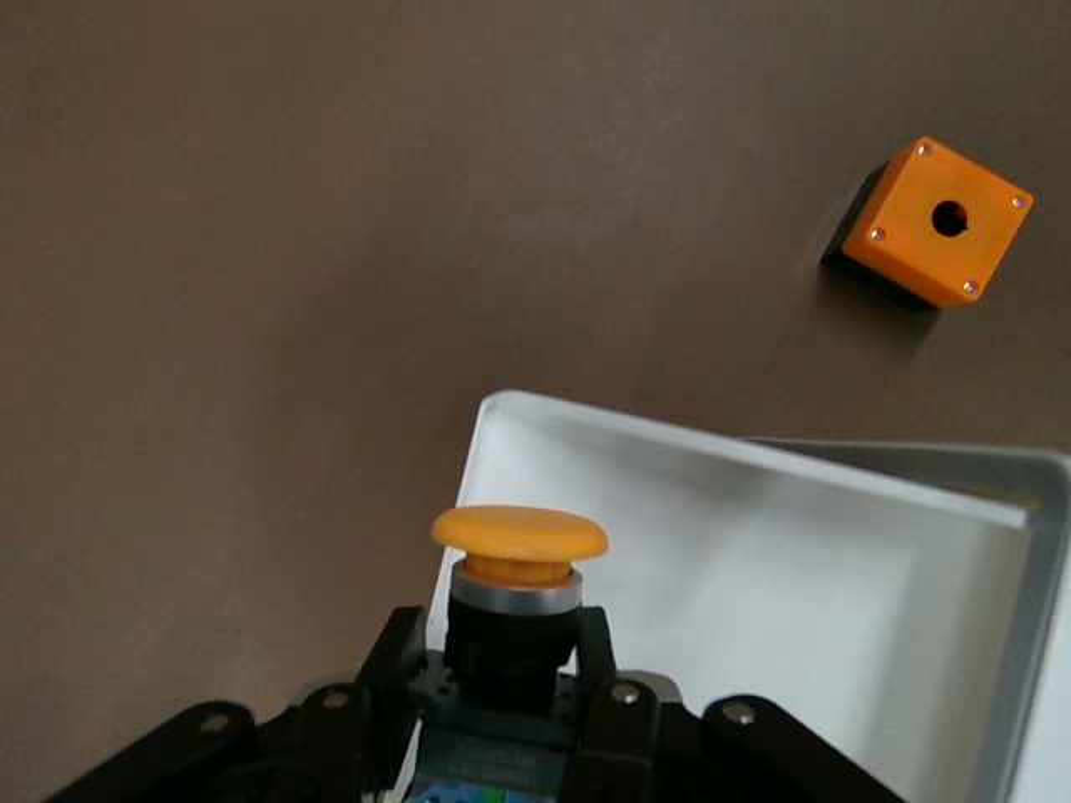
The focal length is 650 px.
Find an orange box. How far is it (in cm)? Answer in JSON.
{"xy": [939, 221], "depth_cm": 38.3}
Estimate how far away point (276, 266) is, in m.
0.440
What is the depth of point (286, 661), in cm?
44.1
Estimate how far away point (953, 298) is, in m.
0.387
